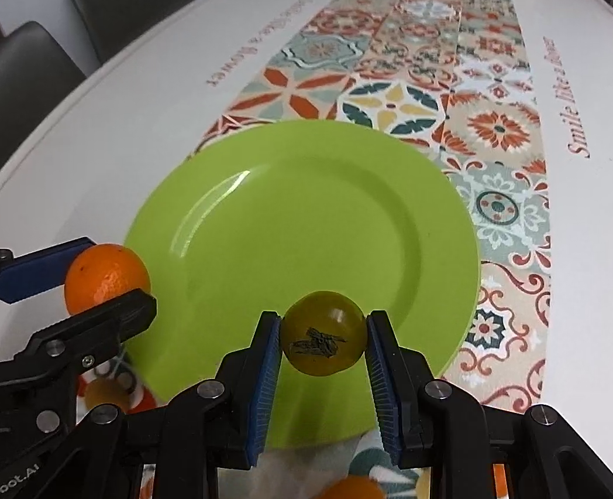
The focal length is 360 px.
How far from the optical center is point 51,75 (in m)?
0.611

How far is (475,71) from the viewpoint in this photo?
32.1 cm

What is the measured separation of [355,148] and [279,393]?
168mm

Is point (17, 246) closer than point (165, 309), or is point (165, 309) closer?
point (165, 309)

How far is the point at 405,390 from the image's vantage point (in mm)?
79

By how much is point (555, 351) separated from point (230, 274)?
20.3 centimetres

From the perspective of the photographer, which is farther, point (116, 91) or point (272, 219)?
point (116, 91)

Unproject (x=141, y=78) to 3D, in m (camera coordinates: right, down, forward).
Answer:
(-0.218, -0.217, 0.395)

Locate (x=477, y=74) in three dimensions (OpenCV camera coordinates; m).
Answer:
(0.180, -0.182, 0.317)

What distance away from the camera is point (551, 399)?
0.155 meters

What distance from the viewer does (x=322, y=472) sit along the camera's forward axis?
0.512 ft

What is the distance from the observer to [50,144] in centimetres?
34.9

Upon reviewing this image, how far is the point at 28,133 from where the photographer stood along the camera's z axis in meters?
0.613

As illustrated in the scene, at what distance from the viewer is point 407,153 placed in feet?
0.765

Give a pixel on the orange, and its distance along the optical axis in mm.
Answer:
(106, 279), 127 mm

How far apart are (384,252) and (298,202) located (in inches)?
2.66

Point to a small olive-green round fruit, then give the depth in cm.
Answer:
(323, 340), 11.2 cm

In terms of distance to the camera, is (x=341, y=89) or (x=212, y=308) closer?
(x=212, y=308)

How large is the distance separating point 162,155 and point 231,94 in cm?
9.8
